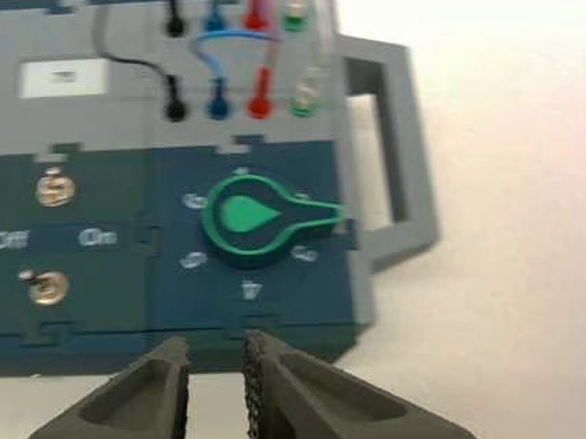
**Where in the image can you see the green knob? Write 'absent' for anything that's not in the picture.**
x=248, y=219

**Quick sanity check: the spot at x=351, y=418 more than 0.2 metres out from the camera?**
No.

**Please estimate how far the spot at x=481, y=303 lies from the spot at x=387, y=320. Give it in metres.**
I get 0.059 metres.

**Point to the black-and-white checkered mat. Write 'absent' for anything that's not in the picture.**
absent

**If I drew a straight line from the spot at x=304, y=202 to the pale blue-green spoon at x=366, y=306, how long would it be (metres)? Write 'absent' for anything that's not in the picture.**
absent

